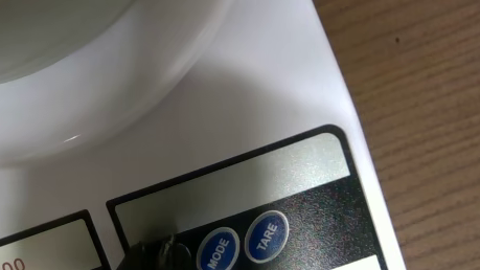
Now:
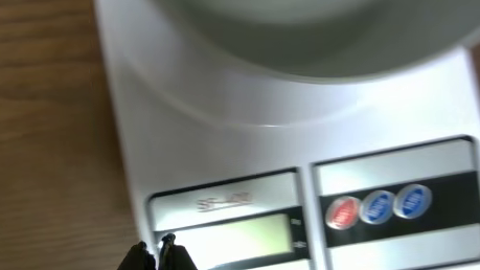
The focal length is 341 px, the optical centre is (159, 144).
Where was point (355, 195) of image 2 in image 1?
[182, 240]
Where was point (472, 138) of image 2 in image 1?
[339, 129]
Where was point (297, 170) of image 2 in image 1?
[88, 215]
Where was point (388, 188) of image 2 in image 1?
[229, 223]
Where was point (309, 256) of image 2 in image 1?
out of view
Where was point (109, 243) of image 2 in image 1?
out of view
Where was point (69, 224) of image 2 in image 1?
out of view
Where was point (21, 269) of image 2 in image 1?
out of view
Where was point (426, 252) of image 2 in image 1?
out of view
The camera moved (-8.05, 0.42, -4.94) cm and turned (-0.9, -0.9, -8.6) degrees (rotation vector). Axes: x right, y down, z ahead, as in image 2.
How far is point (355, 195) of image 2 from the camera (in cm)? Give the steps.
Same point in image 1: (182, 240)
Lens distortion: small
Corrected for the turn = (182, 240) rotated by (0.9, 0.9, 8.6) degrees = (173, 237)
Parallax in x = 173 − 355 = -182 px
Pixels from centre = 173 − 159 = 14 px
Depth = (focal length × move right − pixels from centre × move ahead) ÷ parallax = (341 × (-8.05) − 14 × (-4.94)) ÷ (-182) = (-2745.05 − (-69.16)) ÷ (-182) = -2675.89 ÷ (-182) = 14.7 cm
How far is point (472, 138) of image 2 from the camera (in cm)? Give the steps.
Same point in image 1: (339, 129)
Lens distortion: small
Corrected for the turn = (339, 129) rotated by (0.9, 0.9, 8.6) degrees = (347, 151)
Parallax in x = 347 − 472 = -125 px
Pixels from centre = 347 − 159 = 188 px
Depth = (focal length × move right − pixels from centre × move ahead) ÷ parallax = (341 × (-8.05) − 188 × (-4.94)) ÷ (-125) = (-2745.05 − (-928.72)) ÷ (-125) = -1816.33 ÷ (-125) = 14.5 cm
